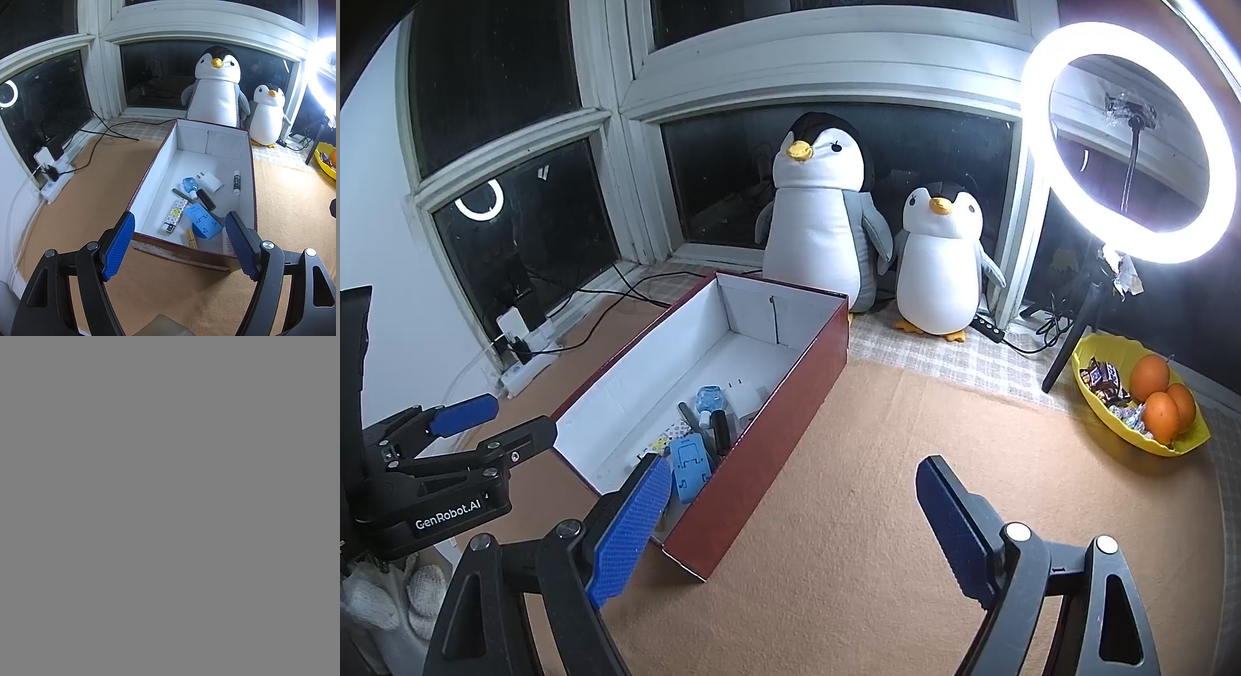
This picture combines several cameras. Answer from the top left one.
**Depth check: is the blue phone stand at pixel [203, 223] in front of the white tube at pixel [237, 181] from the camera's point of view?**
Yes

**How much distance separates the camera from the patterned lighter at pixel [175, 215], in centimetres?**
30.7

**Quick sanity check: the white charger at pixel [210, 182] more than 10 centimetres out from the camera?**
Yes

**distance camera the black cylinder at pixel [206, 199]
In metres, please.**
0.326

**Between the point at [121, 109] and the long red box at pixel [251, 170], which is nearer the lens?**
long red box at pixel [251, 170]

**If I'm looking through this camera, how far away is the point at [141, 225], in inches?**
11.7

